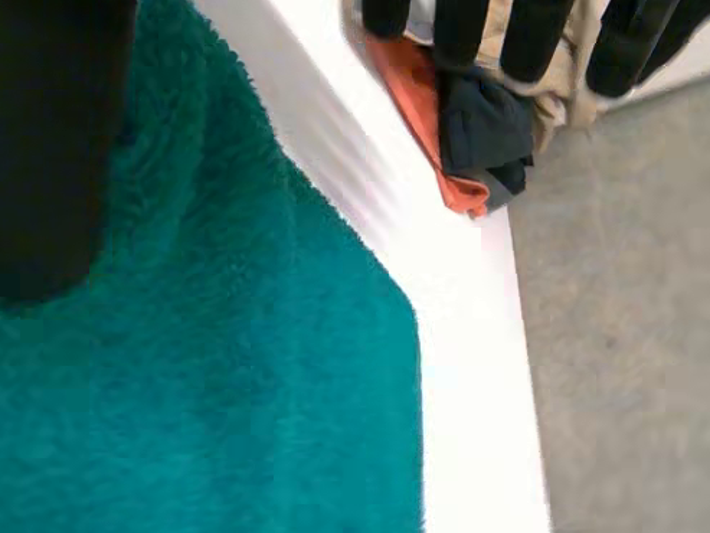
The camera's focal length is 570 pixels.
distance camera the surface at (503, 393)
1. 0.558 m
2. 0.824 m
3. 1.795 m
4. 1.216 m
1
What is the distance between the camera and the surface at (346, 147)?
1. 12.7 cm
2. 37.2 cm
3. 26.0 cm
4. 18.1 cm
2
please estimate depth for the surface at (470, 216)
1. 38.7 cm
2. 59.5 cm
2
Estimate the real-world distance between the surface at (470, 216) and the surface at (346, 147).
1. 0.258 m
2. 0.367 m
1
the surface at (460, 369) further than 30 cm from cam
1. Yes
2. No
1
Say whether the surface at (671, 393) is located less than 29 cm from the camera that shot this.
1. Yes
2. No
2
